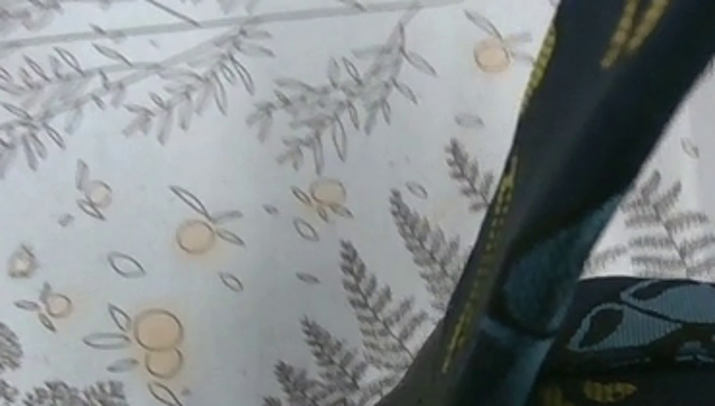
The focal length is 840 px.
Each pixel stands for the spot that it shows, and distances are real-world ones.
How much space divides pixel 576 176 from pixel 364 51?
0.163m

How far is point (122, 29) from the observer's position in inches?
8.98

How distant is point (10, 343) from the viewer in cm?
20.8

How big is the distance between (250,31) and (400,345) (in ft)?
0.297

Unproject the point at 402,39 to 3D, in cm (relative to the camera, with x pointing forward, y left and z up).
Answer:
(22.3, -1.3, 4.3)

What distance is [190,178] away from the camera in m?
0.216

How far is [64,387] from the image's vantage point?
20.4 cm

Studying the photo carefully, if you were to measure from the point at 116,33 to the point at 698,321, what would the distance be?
169 millimetres

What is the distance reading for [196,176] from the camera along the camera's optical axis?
21.6cm

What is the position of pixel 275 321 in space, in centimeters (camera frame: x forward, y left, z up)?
(20.5, 1.9, -2.9)

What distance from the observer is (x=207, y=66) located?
0.224 meters

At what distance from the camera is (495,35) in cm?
22.1

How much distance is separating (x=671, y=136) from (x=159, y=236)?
0.435 feet

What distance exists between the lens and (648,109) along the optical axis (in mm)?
62

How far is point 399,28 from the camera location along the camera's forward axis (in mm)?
223

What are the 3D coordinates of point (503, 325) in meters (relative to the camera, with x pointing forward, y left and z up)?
(0.070, -0.013, -0.010)
